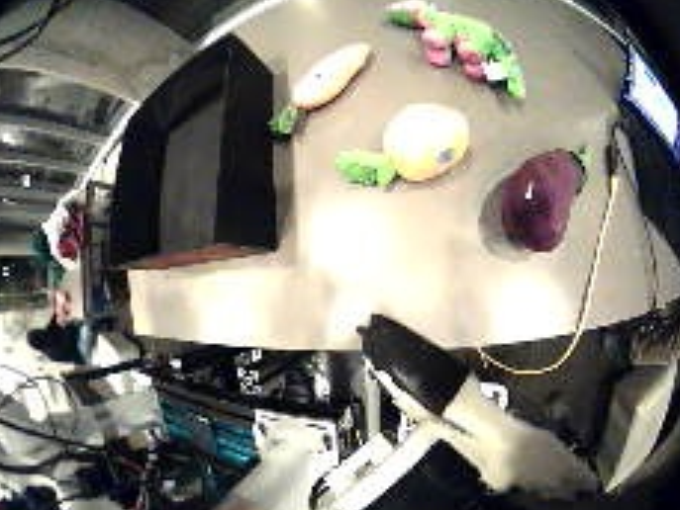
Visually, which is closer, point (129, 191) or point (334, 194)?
point (334, 194)

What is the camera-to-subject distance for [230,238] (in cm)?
25.2

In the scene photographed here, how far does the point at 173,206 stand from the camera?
1.492 feet

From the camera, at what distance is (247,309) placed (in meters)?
0.371

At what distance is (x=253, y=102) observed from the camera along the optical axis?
0.320m

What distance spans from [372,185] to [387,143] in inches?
2.76

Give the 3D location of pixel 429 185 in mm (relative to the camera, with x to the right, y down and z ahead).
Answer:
(124, -97, 299)

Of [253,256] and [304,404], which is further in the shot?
[253,256]

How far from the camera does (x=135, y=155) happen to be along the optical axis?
1.314 ft

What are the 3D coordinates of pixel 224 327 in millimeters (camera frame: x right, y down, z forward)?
(-226, 141, 386)

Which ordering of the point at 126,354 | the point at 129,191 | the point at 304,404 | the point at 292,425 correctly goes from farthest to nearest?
the point at 126,354, the point at 129,191, the point at 304,404, the point at 292,425

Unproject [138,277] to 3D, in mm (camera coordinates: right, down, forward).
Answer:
(-612, 51, 514)

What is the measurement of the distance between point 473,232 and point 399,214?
10.2cm

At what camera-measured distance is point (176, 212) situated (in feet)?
1.472

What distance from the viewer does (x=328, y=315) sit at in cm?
32.6

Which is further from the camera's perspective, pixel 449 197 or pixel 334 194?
pixel 334 194

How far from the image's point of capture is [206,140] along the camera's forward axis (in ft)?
1.427

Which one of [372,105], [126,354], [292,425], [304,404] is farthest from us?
[126,354]

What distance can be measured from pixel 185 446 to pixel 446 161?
75.8 centimetres

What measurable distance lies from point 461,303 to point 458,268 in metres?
0.046

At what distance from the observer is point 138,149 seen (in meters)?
0.407

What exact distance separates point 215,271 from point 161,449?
533 mm

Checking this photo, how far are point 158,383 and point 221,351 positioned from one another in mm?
210
